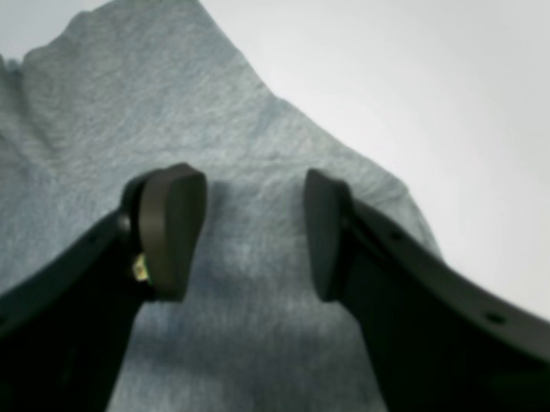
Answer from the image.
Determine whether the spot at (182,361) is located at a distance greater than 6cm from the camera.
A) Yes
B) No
A

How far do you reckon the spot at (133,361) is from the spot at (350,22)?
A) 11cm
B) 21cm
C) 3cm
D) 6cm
B

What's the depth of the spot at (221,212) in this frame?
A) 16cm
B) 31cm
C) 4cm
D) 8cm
A

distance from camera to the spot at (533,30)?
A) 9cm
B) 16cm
B

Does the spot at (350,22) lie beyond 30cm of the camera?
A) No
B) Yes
A

